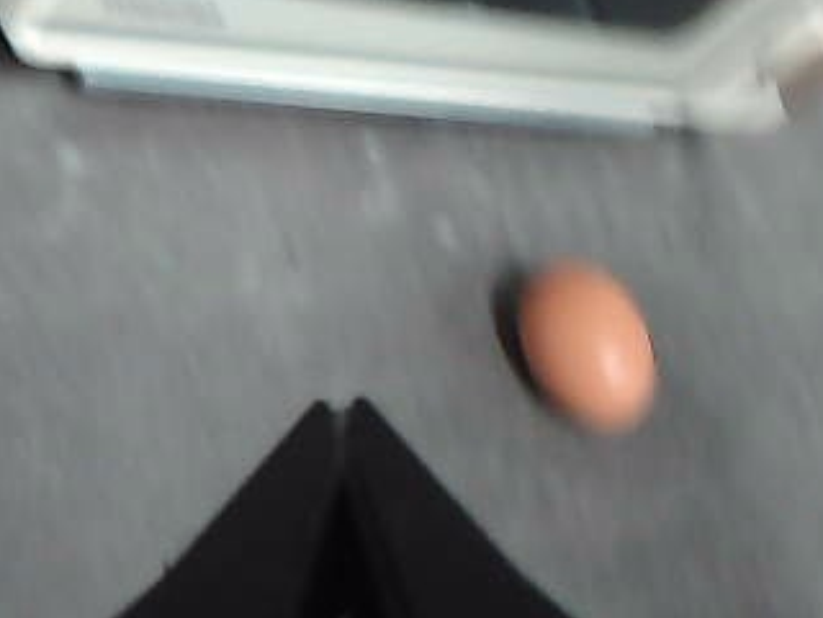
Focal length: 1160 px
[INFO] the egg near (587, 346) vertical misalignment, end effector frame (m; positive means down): 0.137
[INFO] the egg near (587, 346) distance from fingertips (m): 0.302
